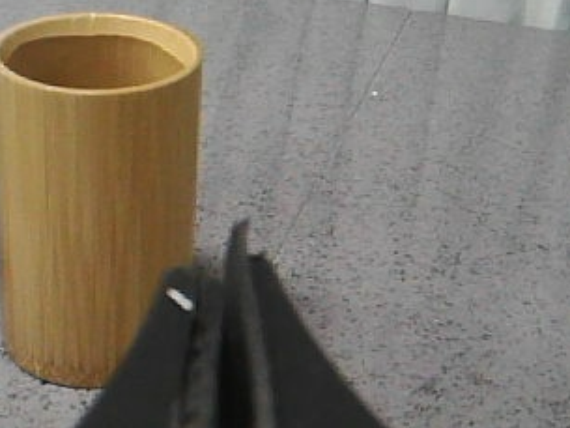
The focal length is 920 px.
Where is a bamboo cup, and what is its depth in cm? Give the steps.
Pixel: (77, 62)
Opposite edges: (95, 14), (95, 385)
Size in pixels = 385 − 14 = 371 px
True size ≈ 15.0 cm
Depth = focal length × true size / size in pixels = 920 × 15.0 / 371 = 37.2 cm
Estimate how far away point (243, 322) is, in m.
0.096
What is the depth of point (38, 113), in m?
0.322
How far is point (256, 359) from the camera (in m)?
0.088
